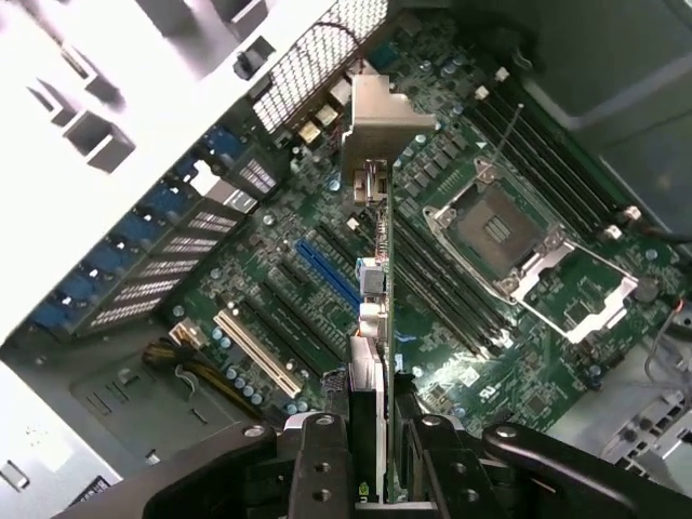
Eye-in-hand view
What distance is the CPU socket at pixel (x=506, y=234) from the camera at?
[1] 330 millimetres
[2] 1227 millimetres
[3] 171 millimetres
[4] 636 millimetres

[1]

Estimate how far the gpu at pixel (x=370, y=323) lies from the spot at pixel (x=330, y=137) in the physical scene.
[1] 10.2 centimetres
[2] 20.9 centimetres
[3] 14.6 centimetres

[2]

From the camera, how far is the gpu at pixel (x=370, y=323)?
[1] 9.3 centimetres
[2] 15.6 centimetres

[2]

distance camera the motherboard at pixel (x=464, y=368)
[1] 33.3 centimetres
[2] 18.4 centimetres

[1]

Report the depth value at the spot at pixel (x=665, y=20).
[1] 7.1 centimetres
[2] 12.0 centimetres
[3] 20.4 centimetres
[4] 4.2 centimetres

[3]

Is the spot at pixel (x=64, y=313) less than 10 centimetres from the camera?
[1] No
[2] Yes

[1]

